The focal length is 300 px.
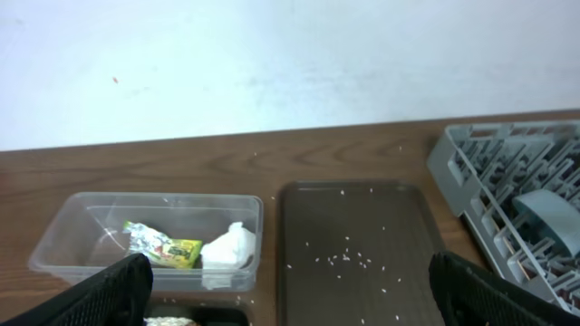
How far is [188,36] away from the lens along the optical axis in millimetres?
550

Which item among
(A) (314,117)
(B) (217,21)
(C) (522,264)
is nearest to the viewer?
(C) (522,264)

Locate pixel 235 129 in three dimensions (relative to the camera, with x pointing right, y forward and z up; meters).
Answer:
(-0.141, 0.728, 0.083)

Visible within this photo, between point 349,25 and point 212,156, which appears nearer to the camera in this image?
point 349,25

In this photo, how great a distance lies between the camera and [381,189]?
621 millimetres

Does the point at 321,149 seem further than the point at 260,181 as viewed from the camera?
Yes

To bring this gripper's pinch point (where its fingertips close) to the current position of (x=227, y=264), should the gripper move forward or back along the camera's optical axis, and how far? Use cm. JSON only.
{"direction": "forward", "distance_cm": 38.9}

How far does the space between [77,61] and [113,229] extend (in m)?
0.327

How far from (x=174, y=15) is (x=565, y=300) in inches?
31.80

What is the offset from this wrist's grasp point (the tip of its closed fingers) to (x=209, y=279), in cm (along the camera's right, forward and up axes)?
(-11.7, 32.6, -13.3)

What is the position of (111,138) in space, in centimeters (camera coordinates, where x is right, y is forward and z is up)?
(-42.7, 69.3, 6.0)

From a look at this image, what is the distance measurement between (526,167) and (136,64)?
0.859m

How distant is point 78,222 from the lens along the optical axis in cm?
48.2

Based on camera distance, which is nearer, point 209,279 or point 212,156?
point 209,279

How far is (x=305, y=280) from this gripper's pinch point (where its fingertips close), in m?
0.426

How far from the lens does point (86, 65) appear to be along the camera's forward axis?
0.562 m

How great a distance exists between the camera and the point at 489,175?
620 mm

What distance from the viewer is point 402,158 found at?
2.269 ft

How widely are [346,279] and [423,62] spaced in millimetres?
499

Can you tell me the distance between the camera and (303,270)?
50.1 centimetres

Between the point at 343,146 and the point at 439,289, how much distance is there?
634mm

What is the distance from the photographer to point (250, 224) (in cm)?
52.4

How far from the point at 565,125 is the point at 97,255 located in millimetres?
973

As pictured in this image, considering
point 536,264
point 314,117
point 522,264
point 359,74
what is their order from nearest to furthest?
point 536,264 → point 522,264 → point 359,74 → point 314,117

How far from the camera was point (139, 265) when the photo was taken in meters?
0.088

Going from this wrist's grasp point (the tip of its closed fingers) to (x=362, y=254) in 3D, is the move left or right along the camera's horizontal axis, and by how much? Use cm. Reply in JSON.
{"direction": "right", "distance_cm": 12.7}

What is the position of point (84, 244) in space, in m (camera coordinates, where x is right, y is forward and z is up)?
(-0.354, 0.497, -0.139)
